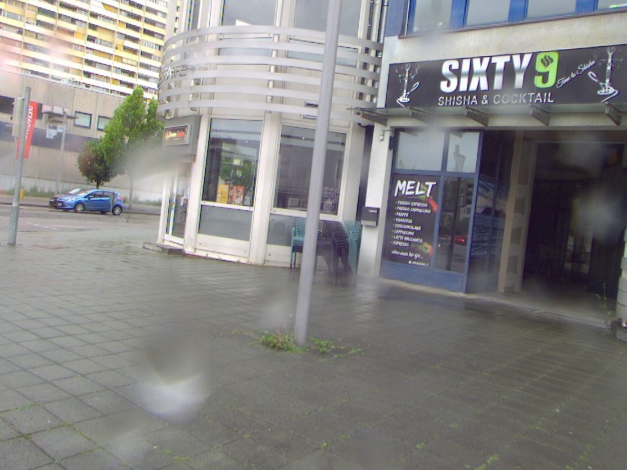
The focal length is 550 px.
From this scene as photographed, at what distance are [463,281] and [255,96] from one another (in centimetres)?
598

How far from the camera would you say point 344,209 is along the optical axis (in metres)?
12.6

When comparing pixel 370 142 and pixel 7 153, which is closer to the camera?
pixel 370 142

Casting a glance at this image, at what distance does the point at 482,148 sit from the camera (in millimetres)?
10557

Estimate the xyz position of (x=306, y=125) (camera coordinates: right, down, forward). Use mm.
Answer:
(-164, -2380, 12429)

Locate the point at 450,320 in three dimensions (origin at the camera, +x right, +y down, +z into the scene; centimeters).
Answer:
(191, 114, 785)

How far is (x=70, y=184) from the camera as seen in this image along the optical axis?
2190 inches

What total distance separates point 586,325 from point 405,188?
4336 mm

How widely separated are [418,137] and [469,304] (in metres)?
3.60

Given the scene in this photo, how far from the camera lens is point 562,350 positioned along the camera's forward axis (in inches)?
262

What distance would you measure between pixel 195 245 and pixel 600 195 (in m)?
12.2

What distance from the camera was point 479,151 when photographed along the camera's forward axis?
10.6m

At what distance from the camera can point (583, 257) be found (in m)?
16.9

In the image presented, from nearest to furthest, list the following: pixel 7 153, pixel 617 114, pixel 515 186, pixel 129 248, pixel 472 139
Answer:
pixel 617 114
pixel 472 139
pixel 515 186
pixel 129 248
pixel 7 153

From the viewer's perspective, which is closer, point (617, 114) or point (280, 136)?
point (617, 114)

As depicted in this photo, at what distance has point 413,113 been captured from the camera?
10.3 meters

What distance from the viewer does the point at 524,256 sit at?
12688 mm

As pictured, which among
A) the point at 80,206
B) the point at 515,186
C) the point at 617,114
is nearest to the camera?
the point at 617,114

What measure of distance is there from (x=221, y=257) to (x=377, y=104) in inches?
190

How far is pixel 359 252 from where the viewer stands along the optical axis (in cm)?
1212

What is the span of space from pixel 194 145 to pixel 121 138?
3198 centimetres

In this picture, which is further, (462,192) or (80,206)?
(80,206)

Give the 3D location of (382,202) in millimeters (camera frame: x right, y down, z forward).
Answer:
(1442, -676, 11697)
